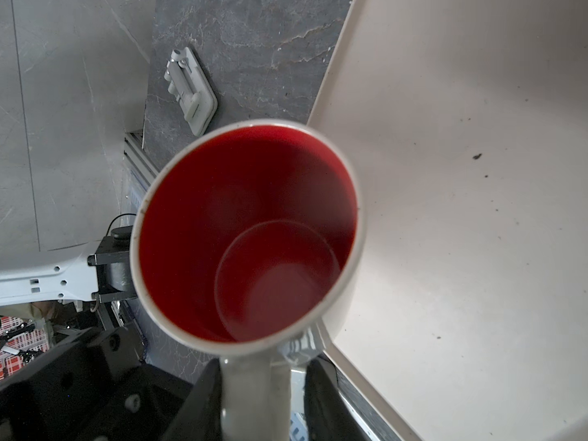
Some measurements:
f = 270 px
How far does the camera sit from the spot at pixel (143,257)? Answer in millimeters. 90
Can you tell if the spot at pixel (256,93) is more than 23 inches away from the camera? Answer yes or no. No
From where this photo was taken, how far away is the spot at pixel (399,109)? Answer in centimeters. 22.5
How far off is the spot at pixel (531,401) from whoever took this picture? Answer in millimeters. 206
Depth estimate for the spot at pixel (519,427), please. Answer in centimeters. 21.2
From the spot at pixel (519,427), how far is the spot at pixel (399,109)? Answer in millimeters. 229
